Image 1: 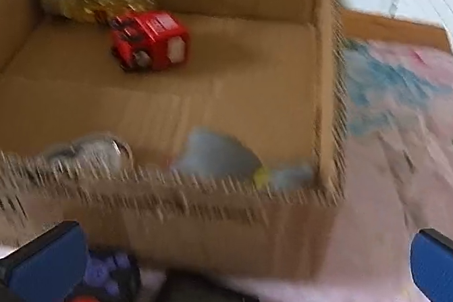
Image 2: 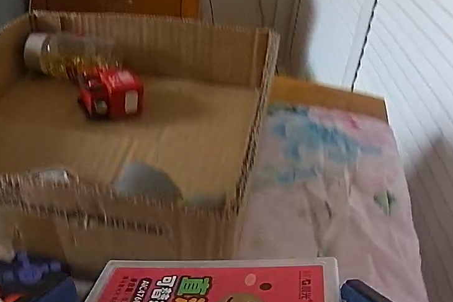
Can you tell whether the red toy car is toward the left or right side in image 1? left
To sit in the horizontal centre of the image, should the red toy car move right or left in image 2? right
